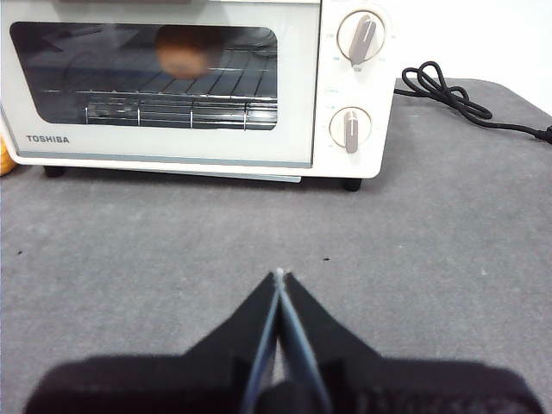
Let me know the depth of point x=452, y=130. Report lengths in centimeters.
54.1 centimeters.
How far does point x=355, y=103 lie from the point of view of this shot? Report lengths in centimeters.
32.8 centimeters.
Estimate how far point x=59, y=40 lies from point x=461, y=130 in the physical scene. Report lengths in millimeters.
486 millimeters.
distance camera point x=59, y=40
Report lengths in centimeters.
31.7 centimeters.
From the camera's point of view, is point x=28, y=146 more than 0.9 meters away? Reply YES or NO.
NO.
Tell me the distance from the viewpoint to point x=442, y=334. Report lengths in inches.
10.2 inches.
